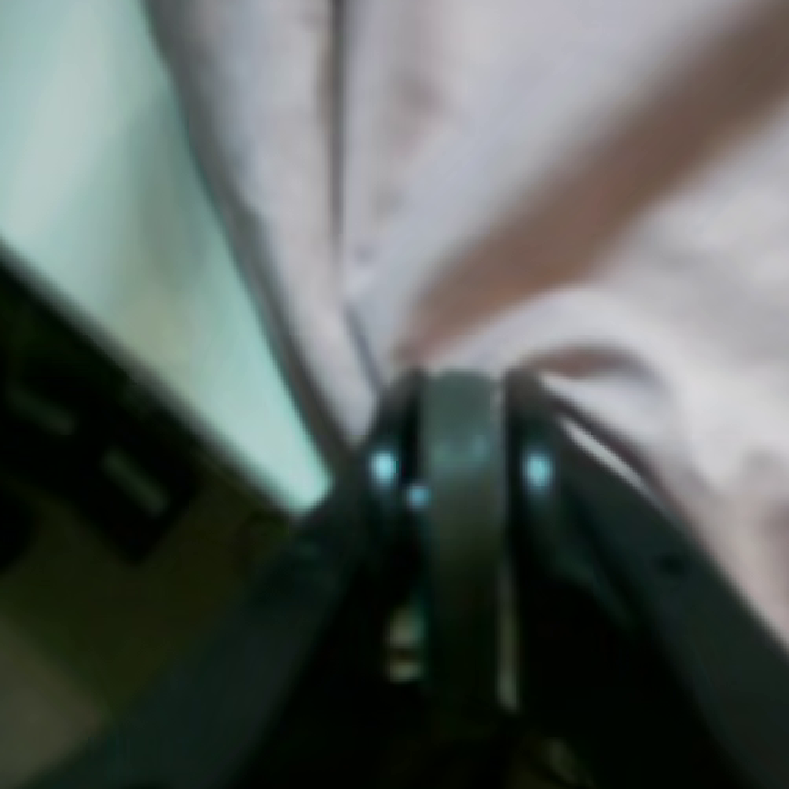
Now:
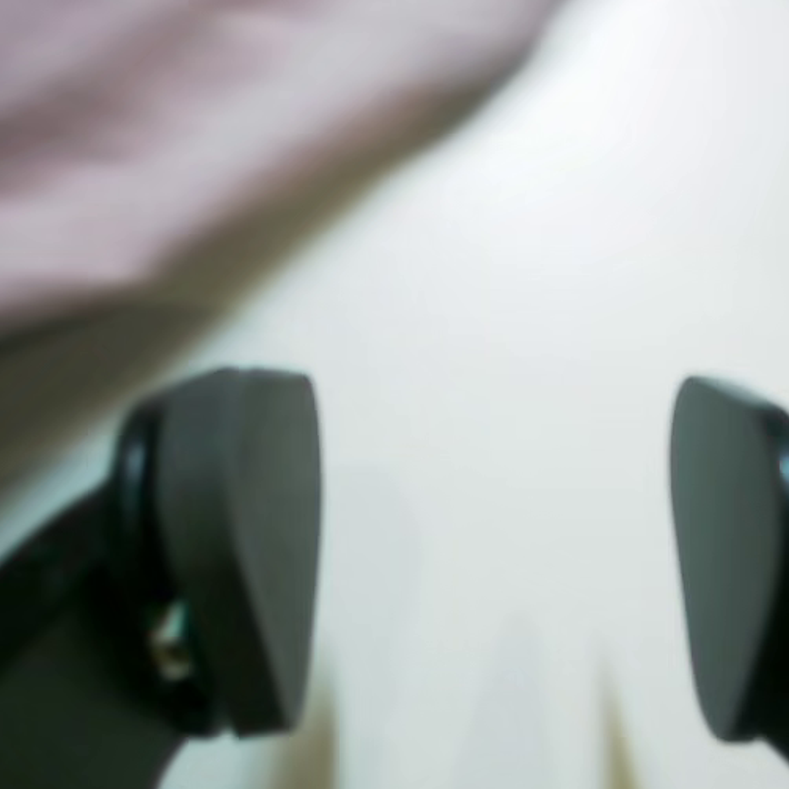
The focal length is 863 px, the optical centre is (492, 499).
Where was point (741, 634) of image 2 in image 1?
on the gripper
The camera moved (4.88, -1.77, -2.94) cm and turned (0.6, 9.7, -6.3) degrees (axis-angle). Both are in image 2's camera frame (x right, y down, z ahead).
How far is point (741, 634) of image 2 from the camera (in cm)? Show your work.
Match in image 1: it moves with the camera, so can't triangulate
Depth ≈ 8.8 cm
